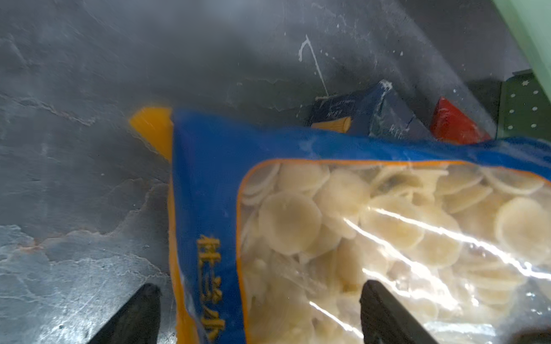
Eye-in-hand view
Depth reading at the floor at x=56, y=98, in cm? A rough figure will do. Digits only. 15
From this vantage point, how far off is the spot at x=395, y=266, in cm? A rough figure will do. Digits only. 11
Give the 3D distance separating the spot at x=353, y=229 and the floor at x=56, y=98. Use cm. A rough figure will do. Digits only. 16
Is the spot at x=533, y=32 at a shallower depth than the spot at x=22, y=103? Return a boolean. false
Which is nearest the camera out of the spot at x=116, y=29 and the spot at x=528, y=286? spot at x=528, y=286
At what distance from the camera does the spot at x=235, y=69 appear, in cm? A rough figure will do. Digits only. 21
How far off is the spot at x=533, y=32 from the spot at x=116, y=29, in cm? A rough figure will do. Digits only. 30
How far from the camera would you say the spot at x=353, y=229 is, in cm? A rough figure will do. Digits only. 11
